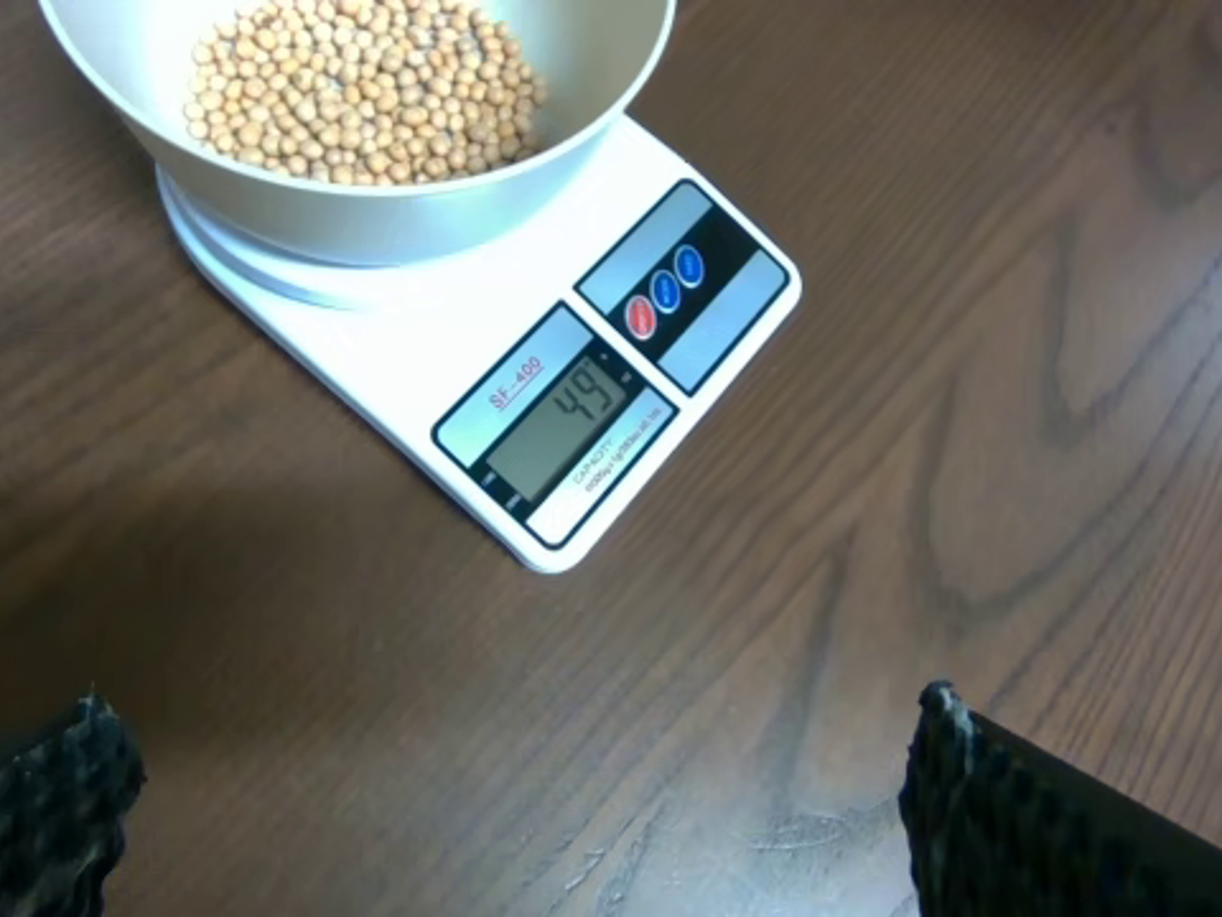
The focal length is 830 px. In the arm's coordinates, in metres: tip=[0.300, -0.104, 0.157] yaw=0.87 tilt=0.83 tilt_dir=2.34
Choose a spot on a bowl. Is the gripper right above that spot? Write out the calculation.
Bowl: at (591, 39)
Where the gripper would land: (458, 768)
Gap right in the picture ≈ 0.028 m
Gap up in the picture ≈ 0.212 m
Picture right, in the arm's axes = (cos(yaw), sin(yaw)) = (cos(0.87), sin(0.87)) = (0.645, 0.764)
Picture up, in the arm's axes = (-sin(yaw), cos(yaw)) = (-0.764, 0.645)
Move = gap right × picture right + gap up × picture up = 0.028 × (0.645, 0.764) + 0.212 × (-0.764, 0.645) = (-0.144, 0.158) m
Goal = tip + move = (0.300, -0.104) + (-0.144, 0.158) = (0.156, 0.054) m
Distance to move = √((-0.144)² + 0.158²) = 0.214 m
Lined up (within 0.02 m)? 0.214 ≥ 0.02, so no
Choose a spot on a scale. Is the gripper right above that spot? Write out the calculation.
Scale: at (535, 355)
Where the gripper would land: (458, 768)
Gap right in the picture ≈ 0.019 m
Gap up in the picture ≈ 0.128 m
Picture right, in the arm's axes = (cos(yaw), sin(yaw)) = (cos(0.87), sin(0.87)) = (0.645, 0.764)
Picture up, in the arm's axes = (-sin(yaw), cos(yaw)) = (-0.764, 0.645)
Move = gap right × picture right + gap up × picture up = 0.019 × (0.645, 0.764) + 0.128 × (-0.764, 0.645) = (-0.086, 0.097) m
Goal = tip + move = (0.300, -0.104) + (-0.086, 0.097) = (0.214, -0.007) m
Distance to move = √((-0.086)² + 0.097²) = 0.130 m
Lined up (within 0.02 m)? 0.130 ≥ 0.02, so no
